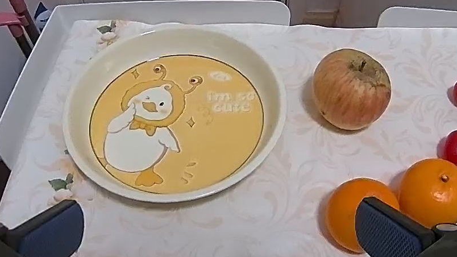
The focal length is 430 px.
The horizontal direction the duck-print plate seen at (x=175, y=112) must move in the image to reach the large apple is right.
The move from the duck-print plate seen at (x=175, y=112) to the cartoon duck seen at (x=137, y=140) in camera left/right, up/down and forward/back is 3.2 cm to the left, 2.5 cm down and 2.0 cm back.
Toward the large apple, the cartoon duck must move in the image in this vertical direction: up.
